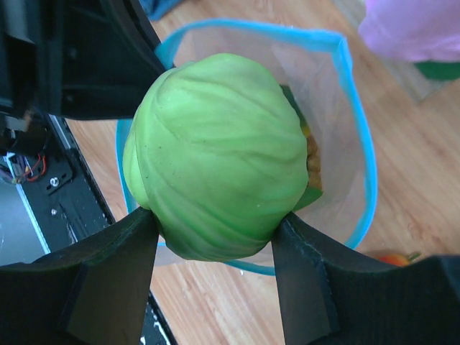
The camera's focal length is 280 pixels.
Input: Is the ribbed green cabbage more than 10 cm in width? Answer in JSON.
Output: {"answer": false}
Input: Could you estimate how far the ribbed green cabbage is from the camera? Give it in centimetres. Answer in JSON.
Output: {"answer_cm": 10.4}
